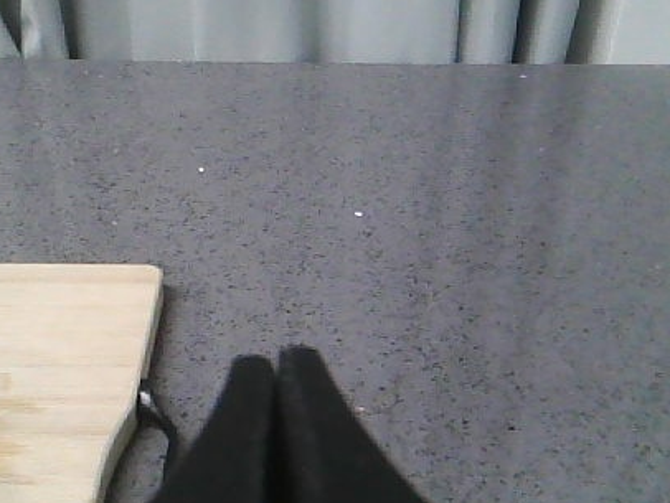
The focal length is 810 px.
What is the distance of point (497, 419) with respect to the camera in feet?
1.251

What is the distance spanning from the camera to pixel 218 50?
70.5 cm

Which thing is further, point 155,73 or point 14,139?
point 155,73

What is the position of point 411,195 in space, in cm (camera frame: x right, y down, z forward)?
(5.1, -3.7, 53.7)

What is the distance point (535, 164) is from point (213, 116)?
0.798ft

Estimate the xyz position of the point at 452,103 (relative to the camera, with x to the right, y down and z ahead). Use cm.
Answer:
(9.5, -12.0, 65.3)

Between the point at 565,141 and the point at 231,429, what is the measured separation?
55.3cm

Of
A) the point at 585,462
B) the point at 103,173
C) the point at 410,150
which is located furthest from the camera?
the point at 410,150

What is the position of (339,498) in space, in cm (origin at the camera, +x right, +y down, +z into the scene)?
(0.0, 2.3, 7.9)

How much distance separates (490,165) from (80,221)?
282 millimetres

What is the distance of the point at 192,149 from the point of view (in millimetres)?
576

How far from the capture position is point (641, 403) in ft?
1.297

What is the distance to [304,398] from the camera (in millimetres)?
98

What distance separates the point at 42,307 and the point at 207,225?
127 millimetres

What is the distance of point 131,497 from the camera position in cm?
33.6

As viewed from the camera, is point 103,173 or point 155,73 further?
point 155,73

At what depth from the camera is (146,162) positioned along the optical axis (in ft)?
1.830

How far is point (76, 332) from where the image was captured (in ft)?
1.270

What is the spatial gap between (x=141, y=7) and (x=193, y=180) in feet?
0.819

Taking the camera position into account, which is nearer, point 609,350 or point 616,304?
point 609,350

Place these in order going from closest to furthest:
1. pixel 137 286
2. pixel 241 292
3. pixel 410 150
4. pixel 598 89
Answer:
pixel 137 286 < pixel 241 292 < pixel 410 150 < pixel 598 89

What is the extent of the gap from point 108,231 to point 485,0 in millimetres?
387

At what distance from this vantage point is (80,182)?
534 mm
